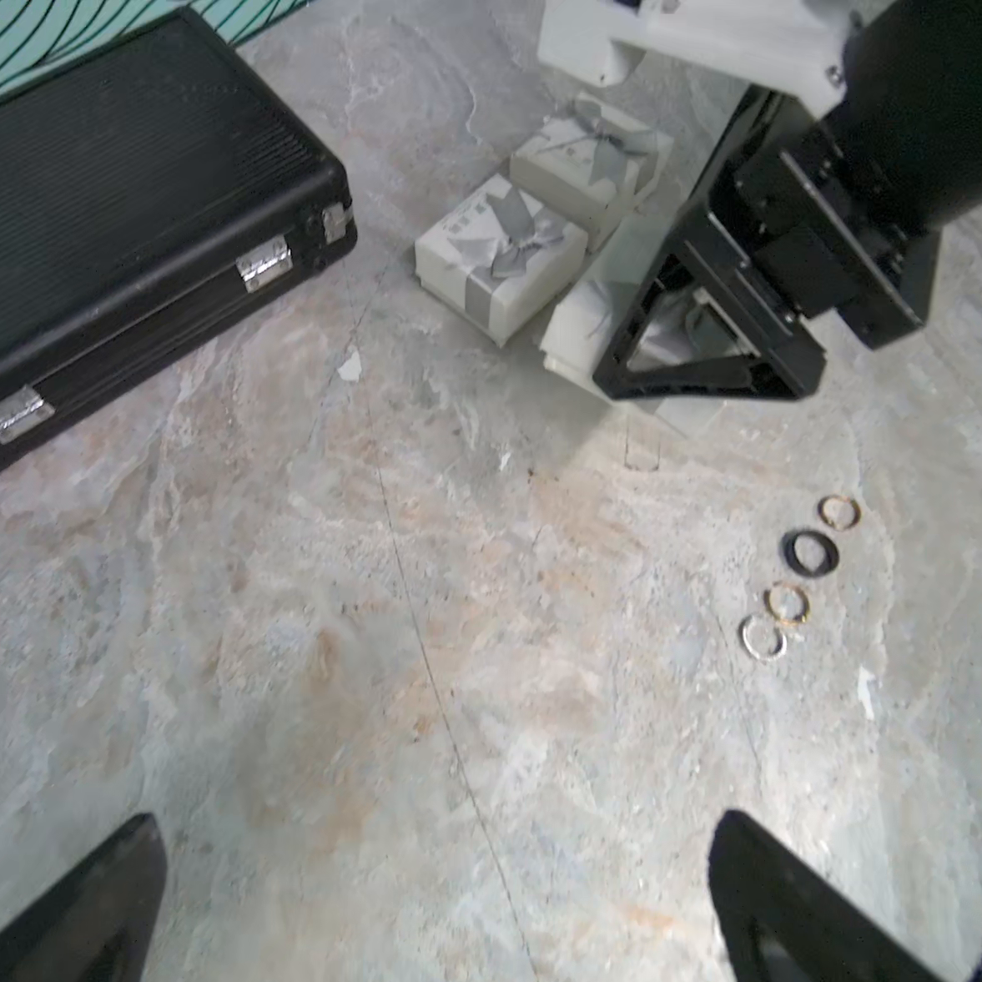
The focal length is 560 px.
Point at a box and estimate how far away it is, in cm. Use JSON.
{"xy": [505, 252], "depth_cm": 32.6}
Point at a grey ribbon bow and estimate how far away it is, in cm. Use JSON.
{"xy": [621, 143], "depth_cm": 35.4}
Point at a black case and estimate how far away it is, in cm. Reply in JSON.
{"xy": [65, 238], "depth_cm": 31.9}
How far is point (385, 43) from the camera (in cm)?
46.6
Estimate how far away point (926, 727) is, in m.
0.26
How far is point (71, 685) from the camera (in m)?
0.29
